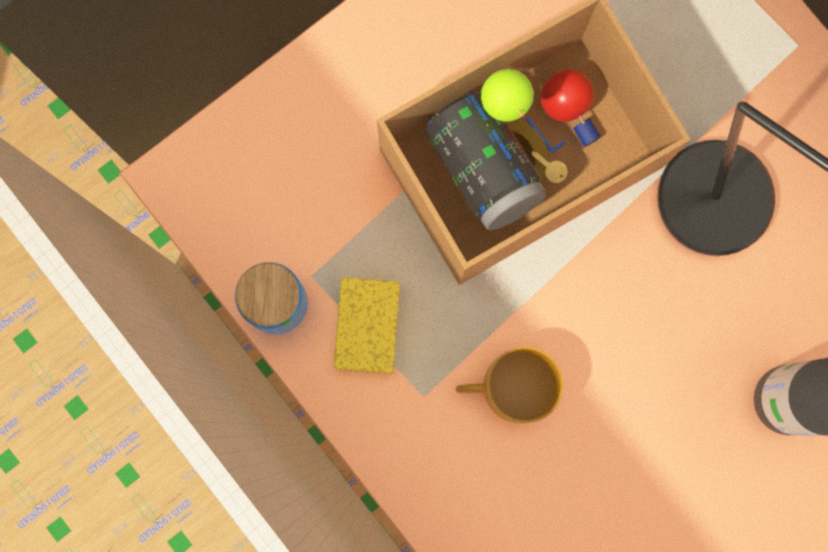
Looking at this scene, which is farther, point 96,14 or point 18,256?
point 18,256

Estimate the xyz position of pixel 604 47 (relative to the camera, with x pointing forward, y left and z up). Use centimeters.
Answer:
(166.5, -23.2, 28.0)

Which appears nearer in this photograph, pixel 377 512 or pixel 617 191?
pixel 617 191

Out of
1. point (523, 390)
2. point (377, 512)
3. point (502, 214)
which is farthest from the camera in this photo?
point (377, 512)

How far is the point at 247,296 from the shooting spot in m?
1.591

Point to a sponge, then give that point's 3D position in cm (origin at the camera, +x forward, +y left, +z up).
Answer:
(366, 325), at (166.8, 5.7, -6.1)

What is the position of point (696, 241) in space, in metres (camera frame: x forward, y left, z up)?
(1.703, -0.353, 0.044)

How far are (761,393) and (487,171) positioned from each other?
439 mm

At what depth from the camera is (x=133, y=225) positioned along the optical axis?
2505mm

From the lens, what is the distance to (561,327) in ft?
5.612

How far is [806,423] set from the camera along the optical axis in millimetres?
1521

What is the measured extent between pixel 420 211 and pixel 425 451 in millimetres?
297

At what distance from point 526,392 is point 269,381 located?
876mm

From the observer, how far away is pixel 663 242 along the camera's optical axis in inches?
67.85

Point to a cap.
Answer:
(586, 132)

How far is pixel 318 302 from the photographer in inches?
67.40

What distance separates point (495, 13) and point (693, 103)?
0.278m

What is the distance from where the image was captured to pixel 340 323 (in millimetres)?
1668

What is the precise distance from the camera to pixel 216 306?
248.9 centimetres
